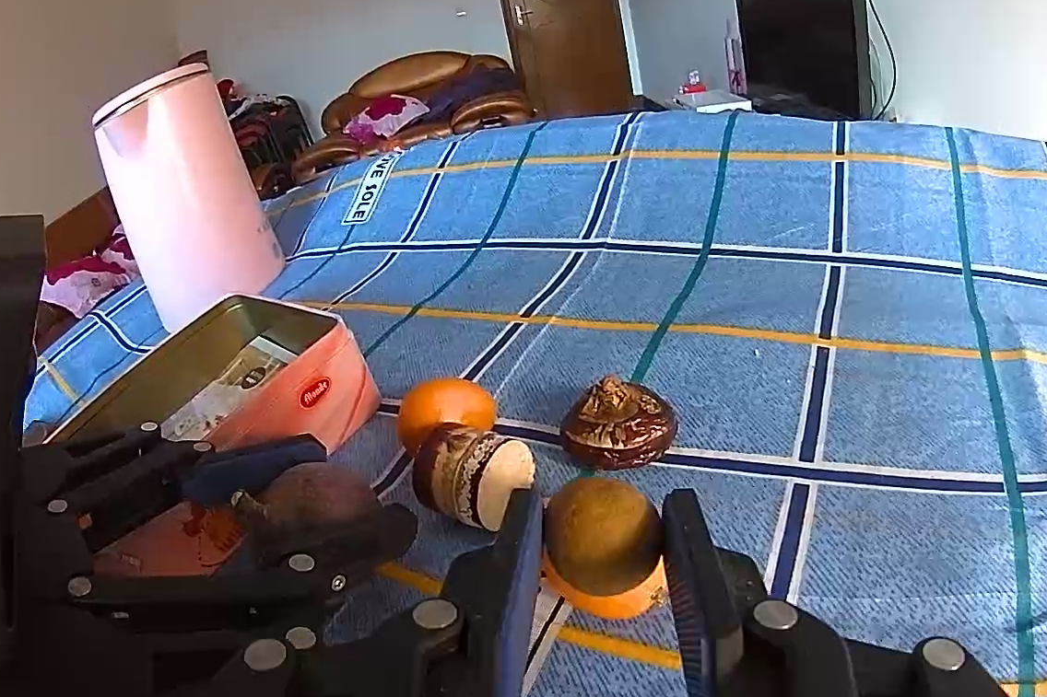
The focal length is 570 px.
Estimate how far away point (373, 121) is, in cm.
312.0
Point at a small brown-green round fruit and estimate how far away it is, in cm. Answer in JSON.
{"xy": [603, 529], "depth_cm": 11.0}
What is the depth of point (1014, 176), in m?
0.276
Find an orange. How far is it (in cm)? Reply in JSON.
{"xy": [440, 400], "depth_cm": 21.1}
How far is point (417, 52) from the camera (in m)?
3.644
